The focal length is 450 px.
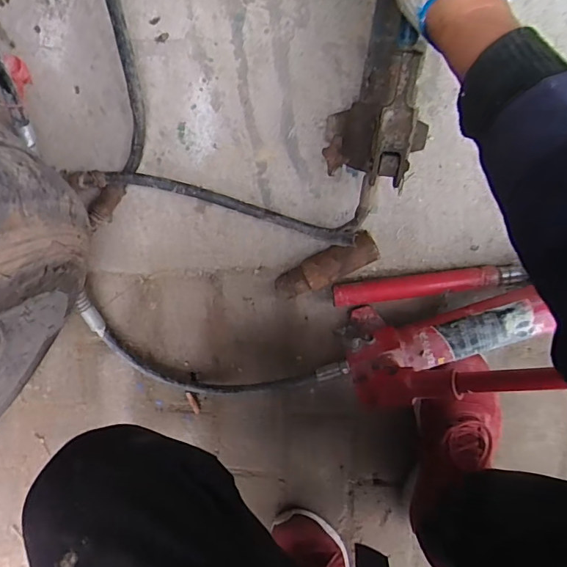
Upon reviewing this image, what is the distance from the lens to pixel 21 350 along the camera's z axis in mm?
510

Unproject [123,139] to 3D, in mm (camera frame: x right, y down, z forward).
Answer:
(-200, -180, 552)

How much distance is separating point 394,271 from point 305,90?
0.857 ft

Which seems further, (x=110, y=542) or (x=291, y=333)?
(x=291, y=333)

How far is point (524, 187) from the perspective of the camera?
30.4 centimetres

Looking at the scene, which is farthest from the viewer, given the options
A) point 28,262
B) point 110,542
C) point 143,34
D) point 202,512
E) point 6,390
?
point 6,390

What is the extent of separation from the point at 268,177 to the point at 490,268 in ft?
1.042

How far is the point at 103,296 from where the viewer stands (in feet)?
2.066

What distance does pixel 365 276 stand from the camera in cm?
61.0

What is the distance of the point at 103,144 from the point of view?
0.557 meters

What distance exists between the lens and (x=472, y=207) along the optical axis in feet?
1.904

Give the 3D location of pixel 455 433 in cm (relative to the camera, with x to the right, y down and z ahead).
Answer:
(20.9, 18.1, 54.8)

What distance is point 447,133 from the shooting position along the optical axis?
0.542m

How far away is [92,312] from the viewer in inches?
24.25

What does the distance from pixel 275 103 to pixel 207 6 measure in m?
0.127

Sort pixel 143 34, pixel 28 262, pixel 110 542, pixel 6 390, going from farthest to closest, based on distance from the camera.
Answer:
pixel 6 390 → pixel 143 34 → pixel 110 542 → pixel 28 262

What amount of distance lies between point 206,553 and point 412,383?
258 millimetres

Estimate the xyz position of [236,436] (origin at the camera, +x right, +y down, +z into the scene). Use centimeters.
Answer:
(-6.9, 22.5, 66.0)

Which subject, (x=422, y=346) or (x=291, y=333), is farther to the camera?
(x=291, y=333)

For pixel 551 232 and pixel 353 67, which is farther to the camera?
pixel 353 67

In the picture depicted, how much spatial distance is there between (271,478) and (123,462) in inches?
13.05

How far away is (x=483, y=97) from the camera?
317 mm

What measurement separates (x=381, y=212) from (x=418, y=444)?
1.002 ft
